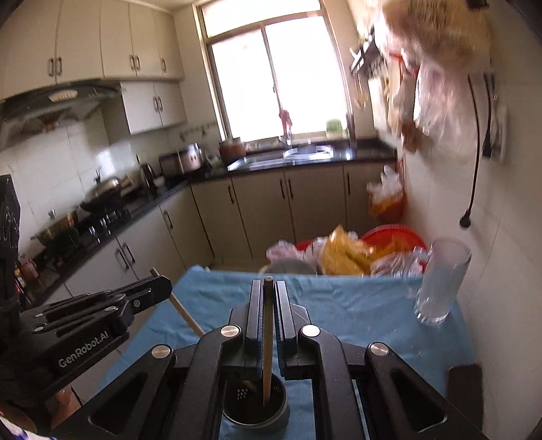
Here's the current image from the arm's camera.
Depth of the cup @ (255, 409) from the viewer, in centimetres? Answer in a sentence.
The photo places the cup @ (255, 409) at a depth of 19.7 centimeters.
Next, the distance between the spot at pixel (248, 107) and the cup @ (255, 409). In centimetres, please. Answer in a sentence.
From the spot at pixel (248, 107) to the cup @ (255, 409) it is 208.4 centimeters.
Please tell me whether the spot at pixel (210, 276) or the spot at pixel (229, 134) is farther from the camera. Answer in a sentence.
Seen from the camera, of the spot at pixel (210, 276) and the spot at pixel (229, 134) the further one is the spot at pixel (229, 134).
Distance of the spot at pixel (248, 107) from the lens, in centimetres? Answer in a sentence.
In camera coordinates, the spot at pixel (248, 107) has a depth of 184.1 centimeters.
